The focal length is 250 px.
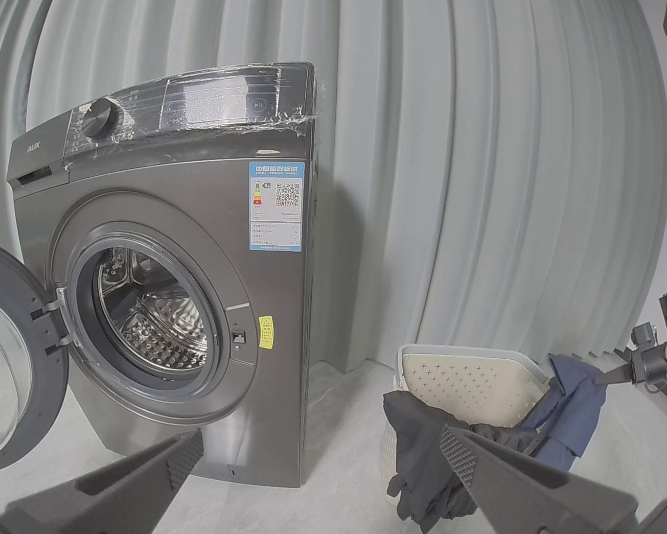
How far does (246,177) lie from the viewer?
11.60 inches

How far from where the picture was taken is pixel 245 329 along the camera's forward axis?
0.354 meters

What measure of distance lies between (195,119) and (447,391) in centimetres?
78.5

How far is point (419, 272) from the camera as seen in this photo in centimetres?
89.8

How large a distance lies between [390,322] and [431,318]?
0.180 m

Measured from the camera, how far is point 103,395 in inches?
15.20

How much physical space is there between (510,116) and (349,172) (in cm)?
68.0

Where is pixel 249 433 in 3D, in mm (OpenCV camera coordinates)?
(-161, 321, 412)

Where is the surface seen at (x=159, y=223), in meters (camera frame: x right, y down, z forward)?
(-0.239, -0.067, 0.310)

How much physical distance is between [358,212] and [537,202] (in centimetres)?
77.7

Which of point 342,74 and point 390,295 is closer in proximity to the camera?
point 342,74

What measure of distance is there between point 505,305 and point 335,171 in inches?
36.55

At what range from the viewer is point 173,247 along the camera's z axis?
32.2 cm

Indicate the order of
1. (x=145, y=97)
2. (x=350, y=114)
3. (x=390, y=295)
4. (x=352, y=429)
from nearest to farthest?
(x=145, y=97), (x=352, y=429), (x=350, y=114), (x=390, y=295)

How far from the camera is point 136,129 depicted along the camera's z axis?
0.259 m

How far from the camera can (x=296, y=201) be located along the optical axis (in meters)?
0.307

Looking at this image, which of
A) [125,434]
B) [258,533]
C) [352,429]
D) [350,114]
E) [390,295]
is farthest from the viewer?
[390,295]

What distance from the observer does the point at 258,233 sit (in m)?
0.314

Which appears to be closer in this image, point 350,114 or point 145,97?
point 145,97

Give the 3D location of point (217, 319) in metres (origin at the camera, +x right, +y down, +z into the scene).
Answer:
(-0.175, 0.076, 0.354)

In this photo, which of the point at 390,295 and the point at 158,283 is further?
the point at 390,295

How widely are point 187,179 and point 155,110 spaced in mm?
106

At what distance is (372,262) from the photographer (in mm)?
903
